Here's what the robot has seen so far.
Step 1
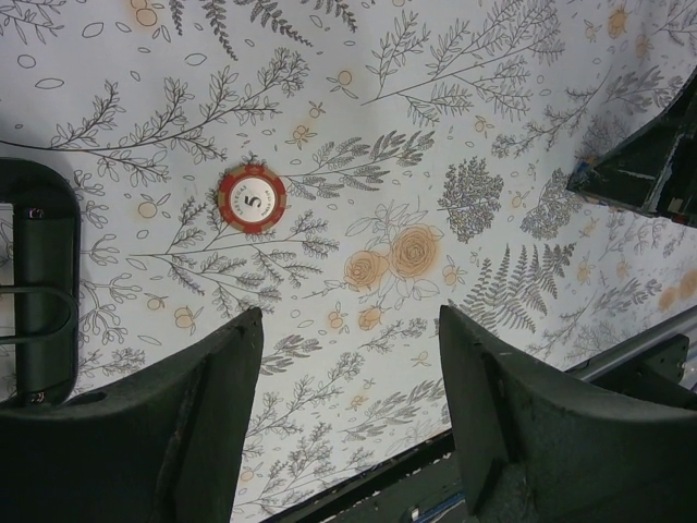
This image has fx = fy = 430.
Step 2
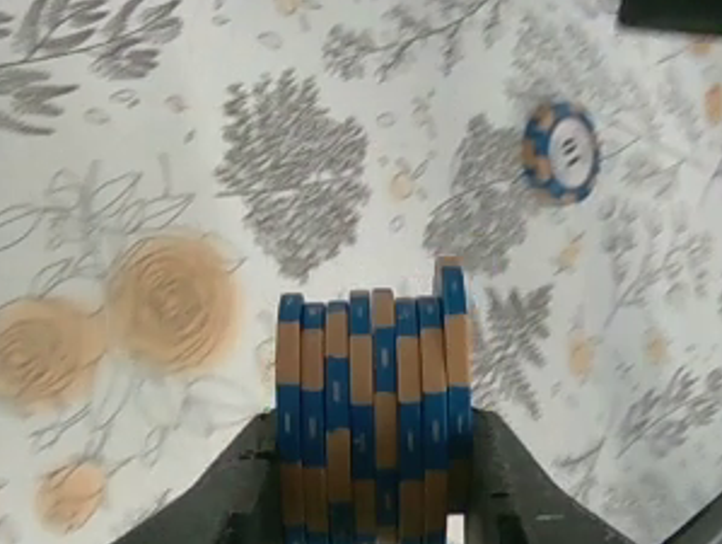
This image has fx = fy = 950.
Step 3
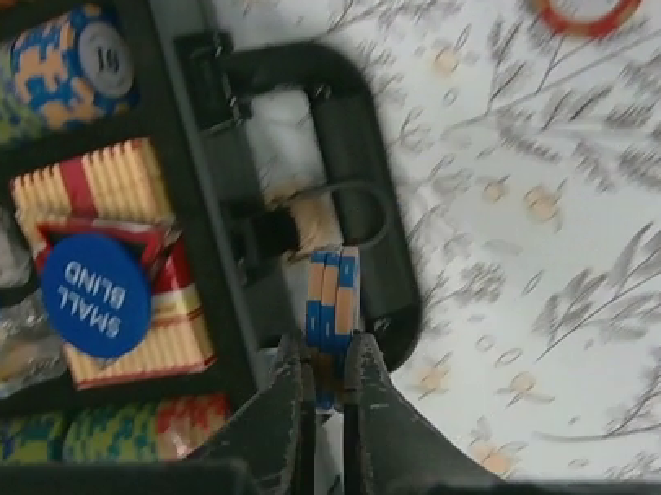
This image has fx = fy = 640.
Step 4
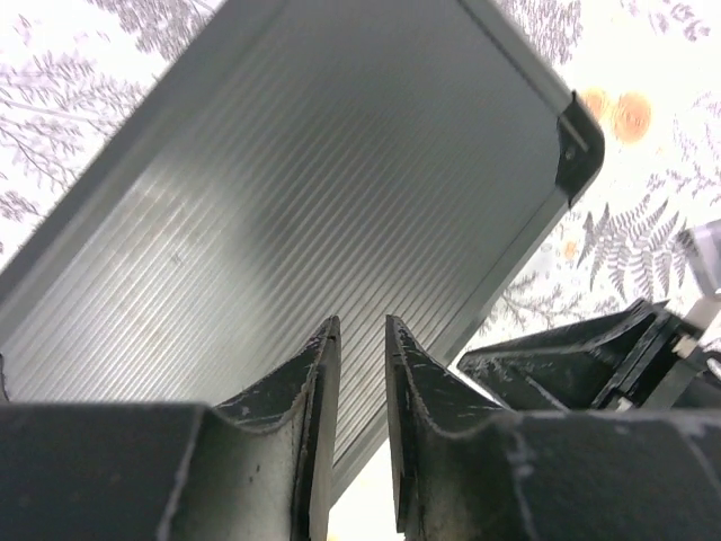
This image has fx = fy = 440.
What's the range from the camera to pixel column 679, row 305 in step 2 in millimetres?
about 450 millimeters
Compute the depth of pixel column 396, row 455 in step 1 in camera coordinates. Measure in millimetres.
about 369 millimeters
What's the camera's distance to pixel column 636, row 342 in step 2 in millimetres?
about 425 millimeters
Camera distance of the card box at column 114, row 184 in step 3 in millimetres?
about 242 millimeters
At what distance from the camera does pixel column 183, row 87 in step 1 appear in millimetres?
about 218 millimeters
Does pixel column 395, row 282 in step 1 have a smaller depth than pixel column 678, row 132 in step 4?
yep
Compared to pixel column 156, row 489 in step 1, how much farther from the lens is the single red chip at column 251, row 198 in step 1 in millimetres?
about 177 millimeters
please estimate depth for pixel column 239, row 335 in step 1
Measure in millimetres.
about 118 millimeters
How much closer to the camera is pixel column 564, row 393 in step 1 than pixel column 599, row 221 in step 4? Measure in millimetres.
306 millimeters
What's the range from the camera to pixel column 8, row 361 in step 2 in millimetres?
about 237 millimeters
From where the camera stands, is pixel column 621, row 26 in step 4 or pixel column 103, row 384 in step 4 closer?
pixel column 103, row 384 in step 4
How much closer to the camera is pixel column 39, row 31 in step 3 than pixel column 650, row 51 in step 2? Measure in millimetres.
195 millimeters
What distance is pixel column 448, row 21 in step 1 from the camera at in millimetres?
about 268 millimeters
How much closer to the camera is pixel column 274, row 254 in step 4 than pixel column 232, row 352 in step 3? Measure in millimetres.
34 millimeters
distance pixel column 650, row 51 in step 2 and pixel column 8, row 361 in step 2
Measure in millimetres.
about 320 millimeters
